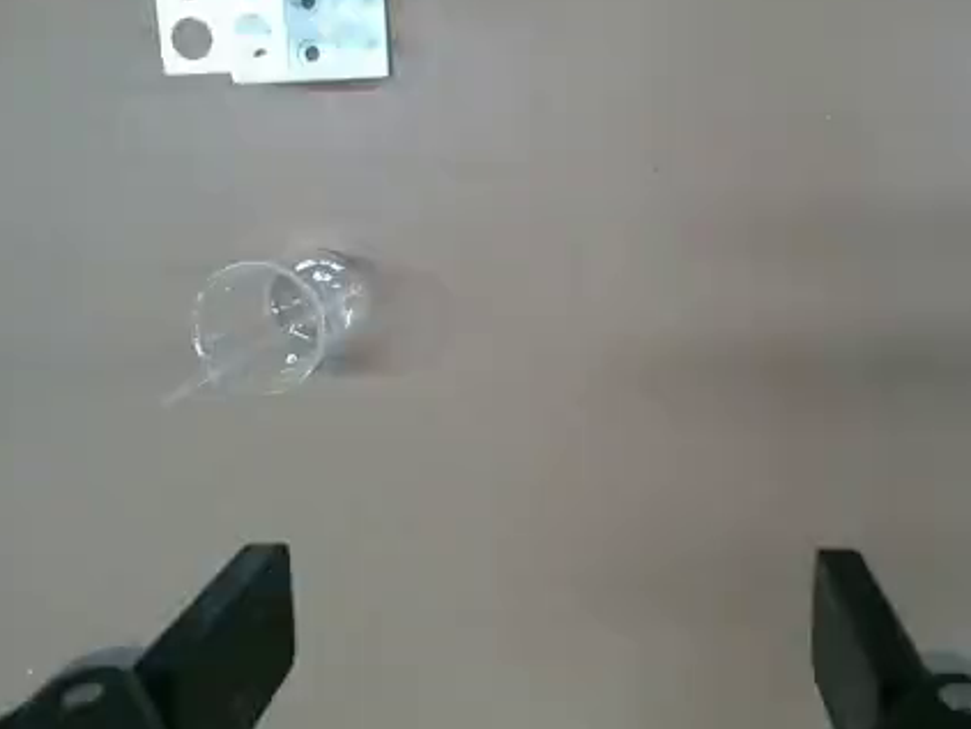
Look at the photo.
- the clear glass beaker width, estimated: 11.5 cm
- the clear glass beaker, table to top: 4.1 cm
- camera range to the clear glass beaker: 60.7 cm
